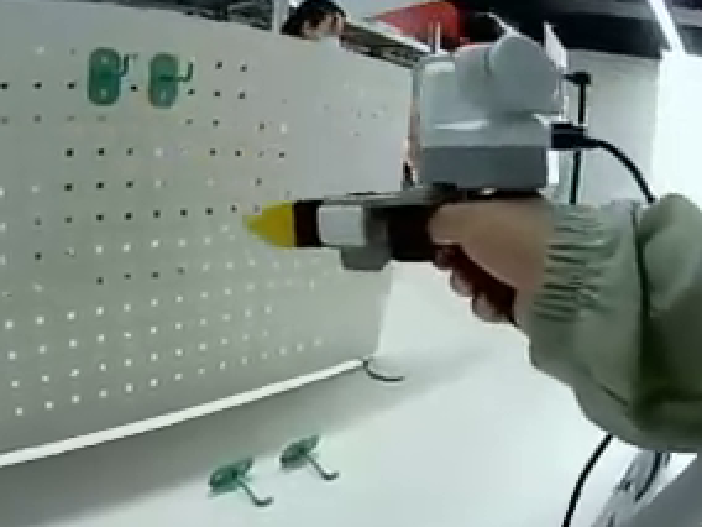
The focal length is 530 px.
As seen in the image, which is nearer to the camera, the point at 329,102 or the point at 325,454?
the point at 325,454

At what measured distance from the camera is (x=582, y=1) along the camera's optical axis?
4481 mm

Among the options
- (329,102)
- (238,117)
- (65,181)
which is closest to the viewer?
(65,181)

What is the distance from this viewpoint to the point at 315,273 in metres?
0.557

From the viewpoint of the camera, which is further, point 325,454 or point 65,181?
point 325,454

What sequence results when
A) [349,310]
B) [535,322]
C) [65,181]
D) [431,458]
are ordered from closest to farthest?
1. [535,322]
2. [65,181]
3. [431,458]
4. [349,310]

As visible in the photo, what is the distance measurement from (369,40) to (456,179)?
371.5cm

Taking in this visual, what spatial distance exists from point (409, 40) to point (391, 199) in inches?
148.76

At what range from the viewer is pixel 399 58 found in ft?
13.135

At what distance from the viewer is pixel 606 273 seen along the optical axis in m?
0.203

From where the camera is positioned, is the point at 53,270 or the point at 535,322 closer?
the point at 535,322

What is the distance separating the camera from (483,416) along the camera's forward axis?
1.869ft

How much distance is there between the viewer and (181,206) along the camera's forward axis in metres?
0.417

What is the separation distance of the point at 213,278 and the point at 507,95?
31.7 centimetres

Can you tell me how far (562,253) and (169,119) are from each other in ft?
1.022

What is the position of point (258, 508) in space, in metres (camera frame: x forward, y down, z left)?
(0.367, 0.188, 0.065)

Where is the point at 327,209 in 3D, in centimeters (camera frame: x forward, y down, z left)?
(28.3, -2.9, 1.2)

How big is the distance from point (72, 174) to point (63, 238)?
0.049 m

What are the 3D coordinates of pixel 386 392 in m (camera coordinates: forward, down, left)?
(0.599, 0.148, -0.045)

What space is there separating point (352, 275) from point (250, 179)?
0.619 ft

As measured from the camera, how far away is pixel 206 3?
277.4cm

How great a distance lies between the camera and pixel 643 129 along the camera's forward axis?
502.4cm

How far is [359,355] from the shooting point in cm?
65.7
